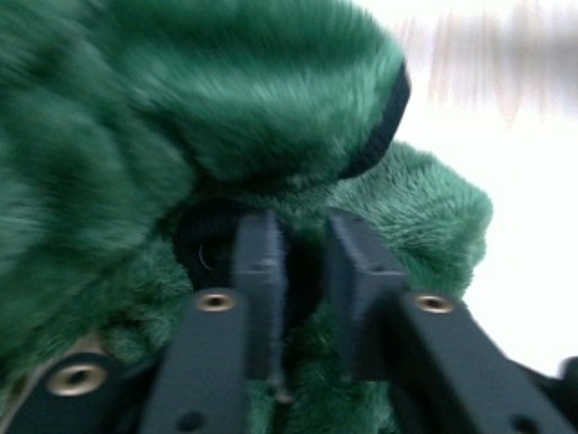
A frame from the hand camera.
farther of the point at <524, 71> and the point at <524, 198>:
point at <524, 71>
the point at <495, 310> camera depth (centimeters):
14.1
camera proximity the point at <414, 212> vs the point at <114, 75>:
point at <114, 75>
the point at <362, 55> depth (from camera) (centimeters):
9.2
